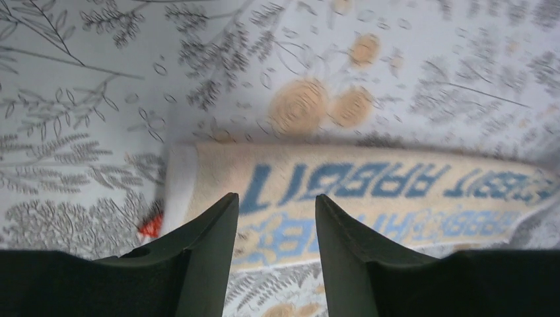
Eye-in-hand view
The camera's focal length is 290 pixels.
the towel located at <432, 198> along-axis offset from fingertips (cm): 8
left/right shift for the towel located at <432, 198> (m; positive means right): 0.16
